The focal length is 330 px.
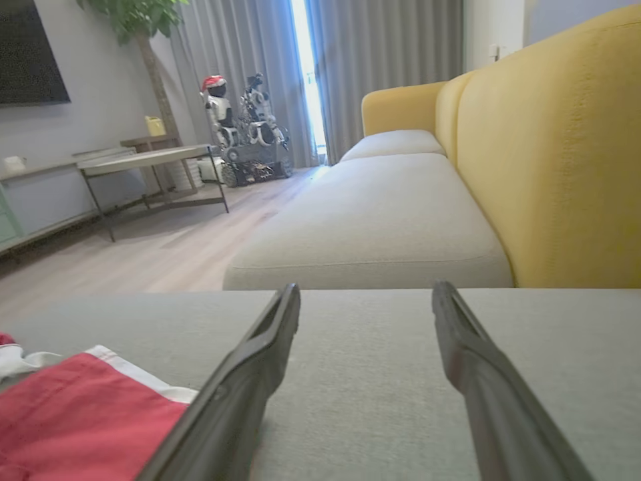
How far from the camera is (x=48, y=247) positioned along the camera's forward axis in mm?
2365

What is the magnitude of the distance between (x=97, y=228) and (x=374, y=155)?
86.13 inches

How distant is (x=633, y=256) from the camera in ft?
1.334

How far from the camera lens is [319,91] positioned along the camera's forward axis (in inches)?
143.29

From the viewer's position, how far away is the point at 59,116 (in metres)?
2.641

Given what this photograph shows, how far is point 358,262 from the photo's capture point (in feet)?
1.931

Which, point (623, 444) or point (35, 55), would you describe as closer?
point (623, 444)

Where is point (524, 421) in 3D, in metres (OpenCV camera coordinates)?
(0.039, 0.034, 0.055)

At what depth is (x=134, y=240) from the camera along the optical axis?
2193 mm

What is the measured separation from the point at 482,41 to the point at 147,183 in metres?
2.790

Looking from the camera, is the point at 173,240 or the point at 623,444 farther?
the point at 173,240

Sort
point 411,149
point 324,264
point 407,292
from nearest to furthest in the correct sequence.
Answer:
point 407,292 < point 324,264 < point 411,149

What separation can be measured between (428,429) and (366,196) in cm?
70.6

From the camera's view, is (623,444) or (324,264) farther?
(324,264)

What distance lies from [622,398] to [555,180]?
327 mm

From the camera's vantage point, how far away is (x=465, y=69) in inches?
117.19

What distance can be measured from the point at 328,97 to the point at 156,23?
1616 mm

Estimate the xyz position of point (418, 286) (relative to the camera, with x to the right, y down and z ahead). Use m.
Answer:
(0.171, 0.080, 0.553)

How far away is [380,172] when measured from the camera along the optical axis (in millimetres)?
1157

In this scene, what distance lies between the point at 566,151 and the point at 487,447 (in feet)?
1.591

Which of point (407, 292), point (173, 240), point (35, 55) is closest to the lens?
point (407, 292)

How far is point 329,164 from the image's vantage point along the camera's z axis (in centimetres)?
385.9

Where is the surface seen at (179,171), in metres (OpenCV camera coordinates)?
(-1.303, -0.638, 3.307)
